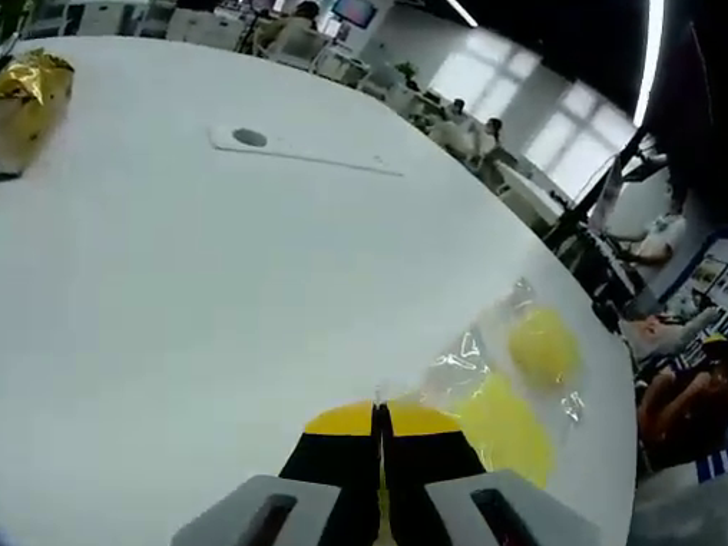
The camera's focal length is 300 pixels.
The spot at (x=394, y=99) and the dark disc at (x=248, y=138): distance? 4.04 m
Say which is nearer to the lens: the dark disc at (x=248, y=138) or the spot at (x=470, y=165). the dark disc at (x=248, y=138)
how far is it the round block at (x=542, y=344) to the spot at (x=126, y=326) 0.30 m
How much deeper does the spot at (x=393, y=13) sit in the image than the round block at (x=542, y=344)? 4.57 m
